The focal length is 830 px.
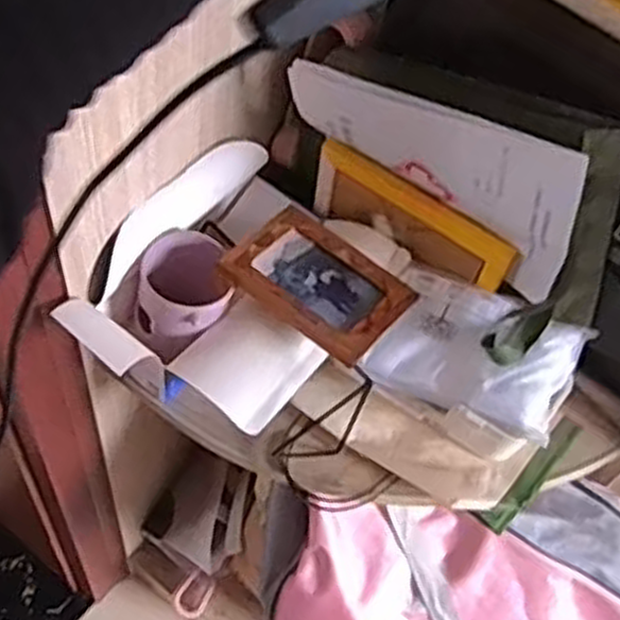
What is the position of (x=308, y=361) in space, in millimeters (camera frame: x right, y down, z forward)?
(-3, 49, 789)

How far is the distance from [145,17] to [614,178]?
1.647 feet

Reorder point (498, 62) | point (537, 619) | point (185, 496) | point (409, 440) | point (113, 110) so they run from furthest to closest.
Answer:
point (185, 496) > point (537, 619) > point (409, 440) > point (498, 62) > point (113, 110)

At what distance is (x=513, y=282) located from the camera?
0.794m

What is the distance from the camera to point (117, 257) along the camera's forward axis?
0.751 m

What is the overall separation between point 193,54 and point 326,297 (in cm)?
24.4

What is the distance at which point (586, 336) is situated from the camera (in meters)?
0.790

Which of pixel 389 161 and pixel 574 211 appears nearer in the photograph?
pixel 574 211

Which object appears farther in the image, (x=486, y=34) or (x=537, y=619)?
(x=537, y=619)

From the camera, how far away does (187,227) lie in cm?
81.0

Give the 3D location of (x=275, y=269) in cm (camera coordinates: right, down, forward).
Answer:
(-3.4, -3.8, 78.8)

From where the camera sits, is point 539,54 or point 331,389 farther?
point 331,389

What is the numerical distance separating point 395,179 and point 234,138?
6.48 inches

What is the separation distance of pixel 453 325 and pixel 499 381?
0.067m

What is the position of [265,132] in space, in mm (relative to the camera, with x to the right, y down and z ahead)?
(-49, -185, 891)

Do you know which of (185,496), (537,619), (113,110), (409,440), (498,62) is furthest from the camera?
(185,496)

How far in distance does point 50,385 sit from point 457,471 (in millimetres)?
418

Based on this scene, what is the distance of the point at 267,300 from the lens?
0.769 metres

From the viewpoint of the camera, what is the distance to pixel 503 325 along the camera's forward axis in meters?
0.781

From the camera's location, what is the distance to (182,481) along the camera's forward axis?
4.133 ft

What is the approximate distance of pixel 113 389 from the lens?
3.005 feet

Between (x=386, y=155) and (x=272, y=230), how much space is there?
5.03 inches

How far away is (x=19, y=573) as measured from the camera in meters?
1.371
